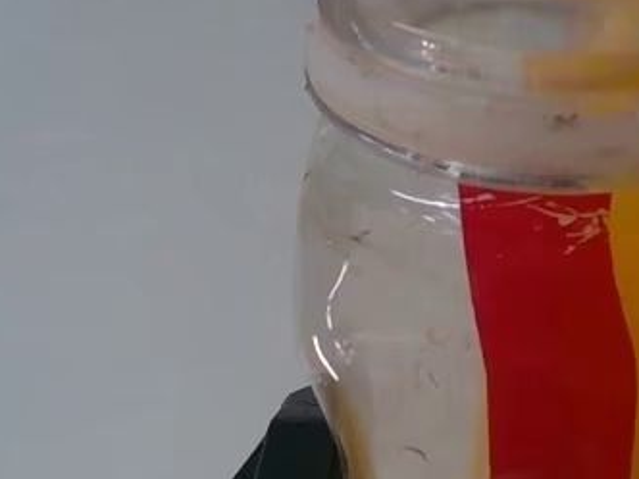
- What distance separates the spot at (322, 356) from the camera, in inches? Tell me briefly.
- The camera is separated from the spot at (322, 356) by 3.1 in.
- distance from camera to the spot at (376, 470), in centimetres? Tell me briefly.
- The spot at (376, 470) sits 6.8 cm from the camera.
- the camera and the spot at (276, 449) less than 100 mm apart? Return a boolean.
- true
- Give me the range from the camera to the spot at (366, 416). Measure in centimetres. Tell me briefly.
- The spot at (366, 416) sits 7.0 cm from the camera.
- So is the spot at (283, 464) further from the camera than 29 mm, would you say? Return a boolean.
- true
